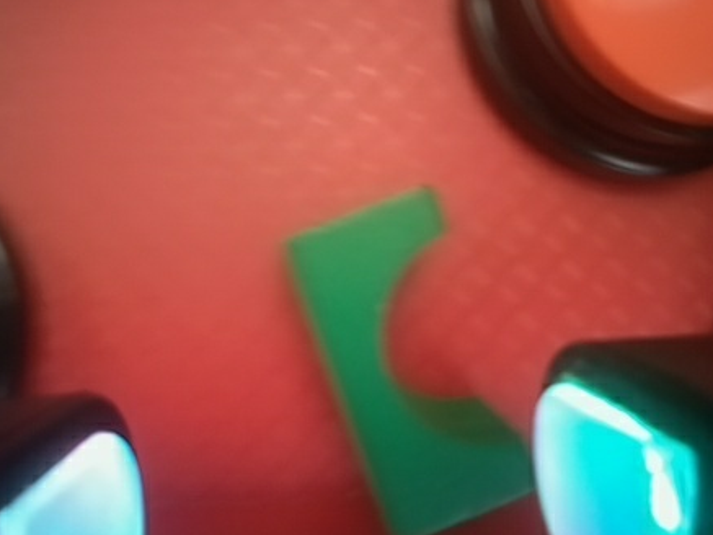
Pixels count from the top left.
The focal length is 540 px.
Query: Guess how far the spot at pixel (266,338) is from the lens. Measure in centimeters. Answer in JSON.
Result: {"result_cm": 12.4}
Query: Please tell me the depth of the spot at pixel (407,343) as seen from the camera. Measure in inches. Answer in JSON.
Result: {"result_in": 5.0}
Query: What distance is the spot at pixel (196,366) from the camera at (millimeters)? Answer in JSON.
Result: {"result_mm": 123}
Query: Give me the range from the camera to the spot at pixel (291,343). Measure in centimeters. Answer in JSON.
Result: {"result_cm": 12.5}
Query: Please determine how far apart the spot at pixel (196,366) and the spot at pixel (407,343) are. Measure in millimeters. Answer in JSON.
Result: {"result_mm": 48}
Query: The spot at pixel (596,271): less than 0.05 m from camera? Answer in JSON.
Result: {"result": false}
